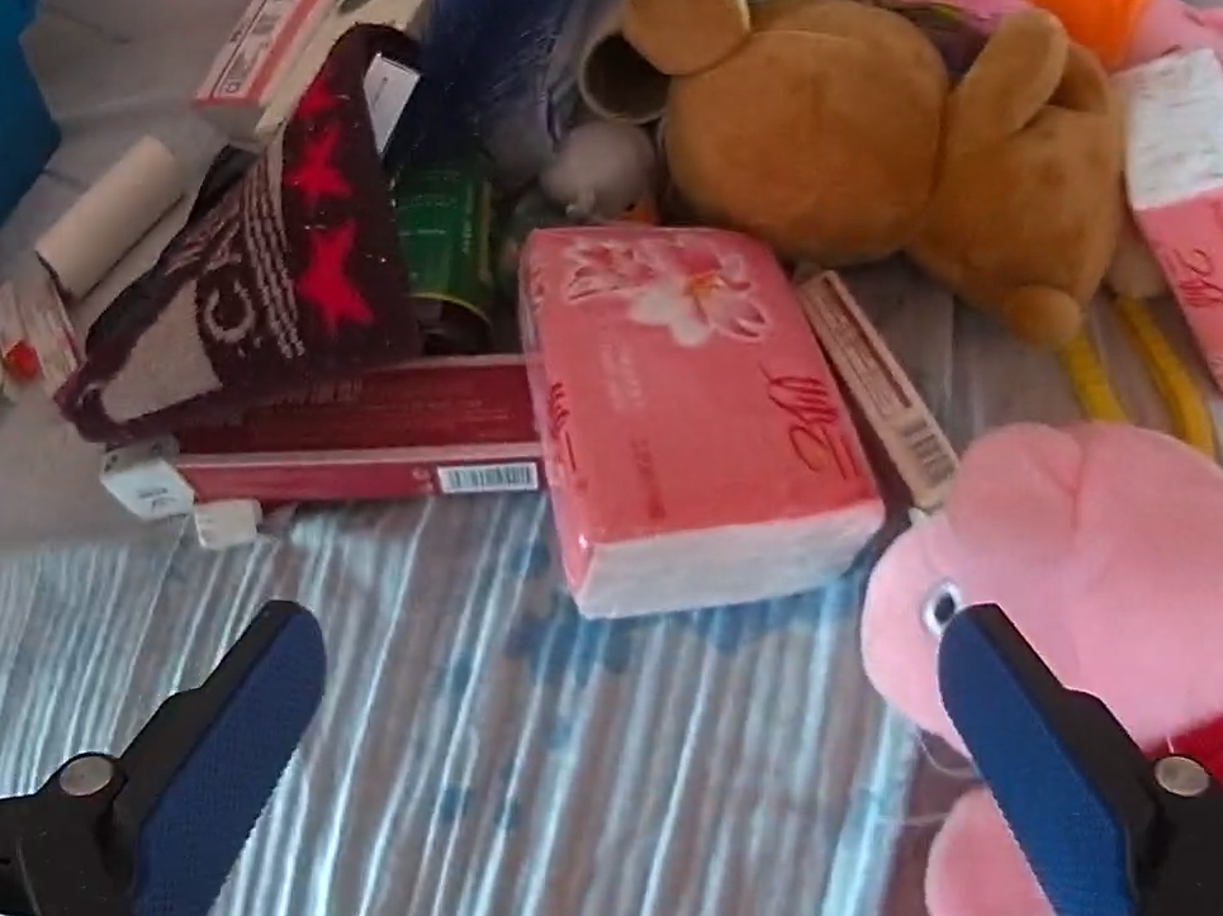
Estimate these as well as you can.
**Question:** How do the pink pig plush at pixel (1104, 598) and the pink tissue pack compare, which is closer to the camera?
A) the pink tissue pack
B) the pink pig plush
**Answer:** B)

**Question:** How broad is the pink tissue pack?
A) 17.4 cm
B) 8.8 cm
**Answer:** B)

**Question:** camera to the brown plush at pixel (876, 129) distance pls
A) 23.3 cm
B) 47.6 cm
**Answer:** A)

